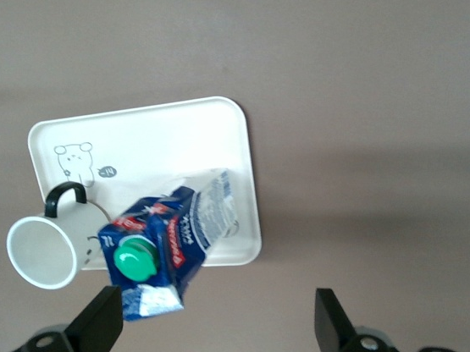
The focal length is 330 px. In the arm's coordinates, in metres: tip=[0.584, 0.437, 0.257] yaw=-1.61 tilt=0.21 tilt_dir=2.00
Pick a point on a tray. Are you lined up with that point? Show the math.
Tray: at (125, 154)
Where the gripper would land: (271, 182)
Offset right in the picture ≈ -0.195 m
Offset up in the picture ≈ 0.032 m
Picture right, in the arm's axes = (cos(yaw), sin(yaw)) = (cos(-1.61), sin(-1.61)) = (-0.039, -0.999)
Picture up, in the arm's axes = (-sin(yaw), cos(yaw)) = (0.999, -0.039)
Move = offset right × picture right + offset up × picture up = -0.195 × (-0.039, -0.999) + 0.032 × (0.999, -0.039) = (0.040, 0.194) m
Target = tip + move = (0.584, 0.437) + (0.040, 0.194) = (0.624, 0.631) m
Length of the move = √(0.040² + 0.194²) = 0.198 m
Lined up (within 0.02 m)? 0.198 ≥ 0.02, so no
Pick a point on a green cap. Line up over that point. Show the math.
Green cap: at (136, 261)
Where the gripper would land: (271, 182)
Offset right in the picture ≈ -0.080 m
Offset up in the picture ≈ -0.017 m
Picture right, in the arm's axes = (cos(yaw), sin(yaw)) = (cos(-1.61), sin(-1.61)) = (-0.039, -0.999)
Picture up, in the arm's axes = (-sin(yaw), cos(yaw)) = (0.999, -0.039)
Move = offset right × picture right + offset up × picture up = -0.080 × (-0.039, -0.999) + (-0.017) × (0.999, -0.039) = (-0.014, 0.081) m
Target = tip + move = (0.584, 0.437) + (-0.014, 0.081) = (0.570, 0.518) m
Length of the move = √((-0.014)² + 0.081²) = 0.082 m
Lined up to begin with (within 0.02 m)? 0.082 ≥ 0.02, so no
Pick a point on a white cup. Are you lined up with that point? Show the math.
White cup: at (50, 245)
Where the gripper would land: (271, 182)
Offset right in the picture ≈ -0.304 m
Offset up in the picture ≈ -0.092 m
Picture right, in the arm's axes = (cos(yaw), sin(yaw)) = (cos(-1.61), sin(-1.61)) = (-0.039, -0.999)
Picture up, in the arm's axes = (-sin(yaw), cos(yaw)) = (0.999, -0.039)
Move = offset right × picture right + offset up × picture up = -0.304 × (-0.039, -0.999) + (-0.092) × (0.999, -0.039) = (-0.080, 0.307) m
Target = tip + move = (0.584, 0.437) + (-0.080, 0.307) = (0.504, 0.744) m
Length of the move = √((-0.080)² + 0.307²) = 0.317 m
Lined up (within 0.02 m)? 0.317 ≥ 0.02, so no
